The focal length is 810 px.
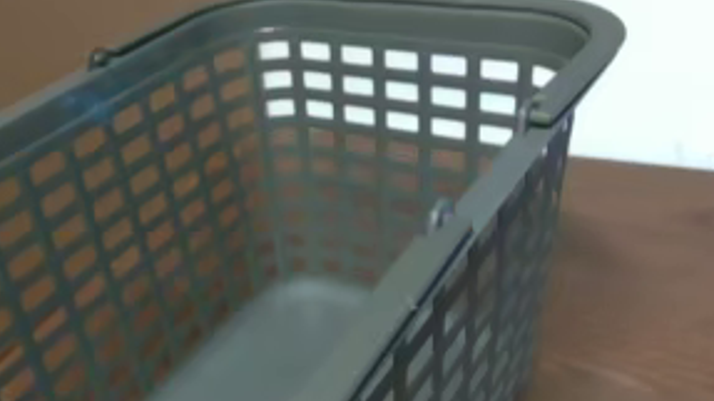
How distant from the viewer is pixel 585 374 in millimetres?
627

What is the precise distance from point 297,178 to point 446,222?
0.350 meters

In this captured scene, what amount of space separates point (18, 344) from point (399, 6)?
0.330 m

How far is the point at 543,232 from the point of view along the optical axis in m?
0.475

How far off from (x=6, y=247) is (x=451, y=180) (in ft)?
0.996

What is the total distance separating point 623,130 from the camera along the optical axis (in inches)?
35.07

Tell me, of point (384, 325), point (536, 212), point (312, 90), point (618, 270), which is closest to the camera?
point (384, 325)

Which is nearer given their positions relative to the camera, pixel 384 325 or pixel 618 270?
pixel 384 325

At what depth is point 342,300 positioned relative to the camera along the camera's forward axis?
26.47 inches

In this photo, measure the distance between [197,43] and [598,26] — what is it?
26.9 cm

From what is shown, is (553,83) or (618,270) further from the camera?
(618,270)

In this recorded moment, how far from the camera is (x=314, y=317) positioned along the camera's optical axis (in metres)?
0.666

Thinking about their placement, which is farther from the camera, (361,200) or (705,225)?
(705,225)

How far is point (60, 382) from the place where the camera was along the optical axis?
500 millimetres

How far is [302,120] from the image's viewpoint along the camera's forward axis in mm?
618

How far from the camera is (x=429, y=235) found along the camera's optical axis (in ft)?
0.977

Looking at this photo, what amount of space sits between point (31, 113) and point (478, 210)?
268 mm

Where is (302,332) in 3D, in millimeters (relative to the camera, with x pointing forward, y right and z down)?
(653, -46, 106)

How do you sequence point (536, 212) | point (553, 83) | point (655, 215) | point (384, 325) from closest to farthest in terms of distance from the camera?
point (384, 325) → point (553, 83) → point (536, 212) → point (655, 215)

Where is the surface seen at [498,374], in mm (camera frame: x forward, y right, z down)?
(478, 80, 100)

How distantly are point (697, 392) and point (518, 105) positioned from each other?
0.248 meters

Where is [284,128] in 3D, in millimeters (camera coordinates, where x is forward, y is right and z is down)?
(627, -58, -56)

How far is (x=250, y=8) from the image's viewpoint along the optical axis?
59.5cm
